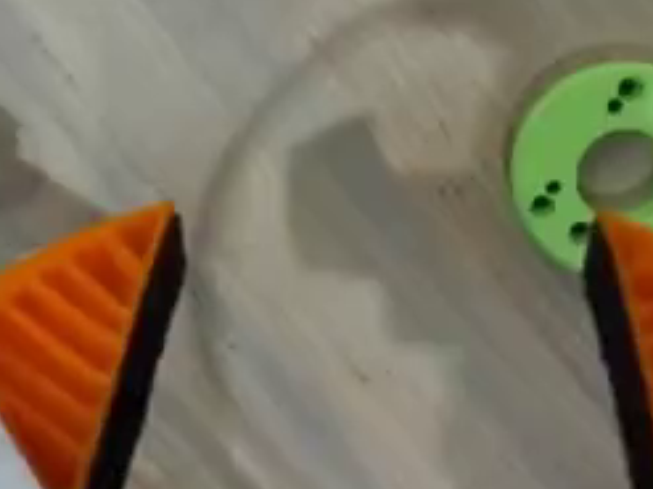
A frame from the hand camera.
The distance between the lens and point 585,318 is 41 cm.
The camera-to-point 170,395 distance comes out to 45 cm.
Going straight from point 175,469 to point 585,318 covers 20 cm.
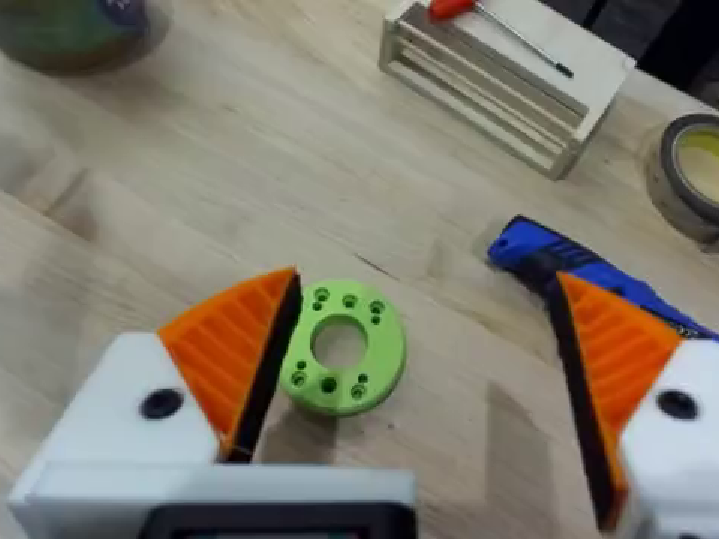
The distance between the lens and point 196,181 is 42 cm.
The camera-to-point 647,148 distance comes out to 46 cm.
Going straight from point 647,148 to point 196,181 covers 38 cm.
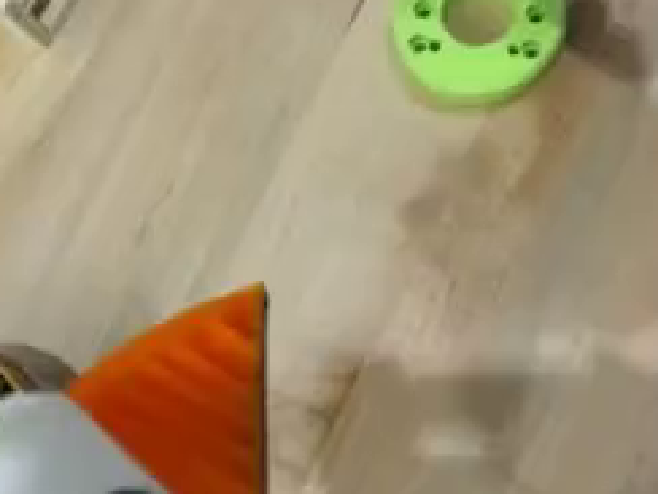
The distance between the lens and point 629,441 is 48 cm.
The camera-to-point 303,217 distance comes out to 53 cm.
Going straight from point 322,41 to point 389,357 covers 18 cm.
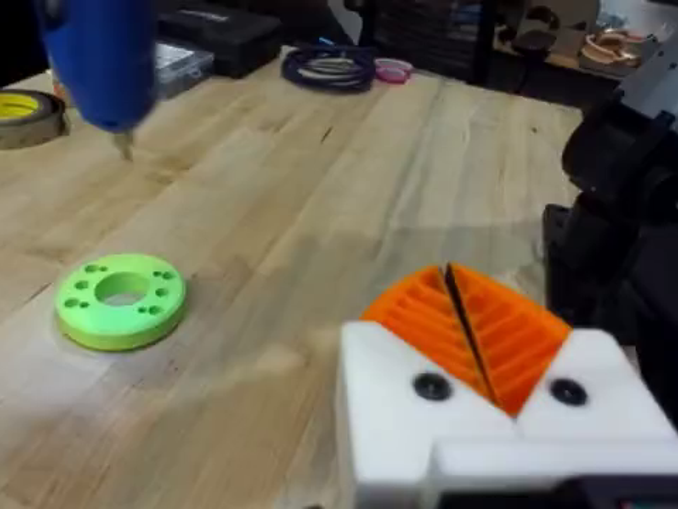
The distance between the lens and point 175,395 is 32 cm.
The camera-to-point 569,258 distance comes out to 48 cm.
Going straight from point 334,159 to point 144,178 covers 22 cm.
